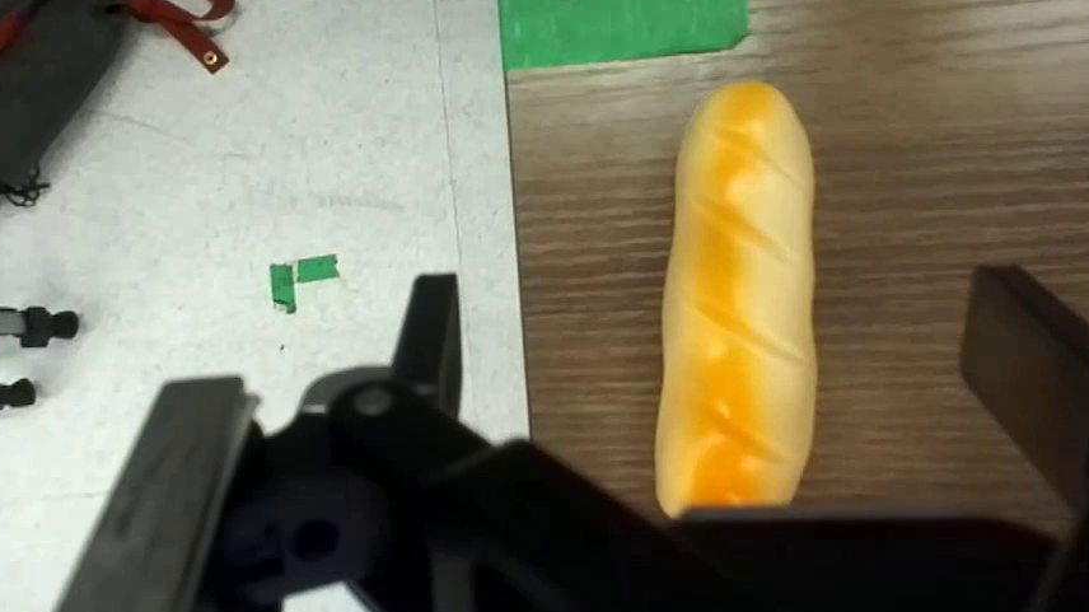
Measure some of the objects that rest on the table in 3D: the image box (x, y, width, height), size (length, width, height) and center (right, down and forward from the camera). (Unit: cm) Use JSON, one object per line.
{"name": "toy bread baguette", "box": [655, 83, 162, 434], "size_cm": [9.2, 3.2, 3.6], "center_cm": [4.3, -0.4, 21.1]}

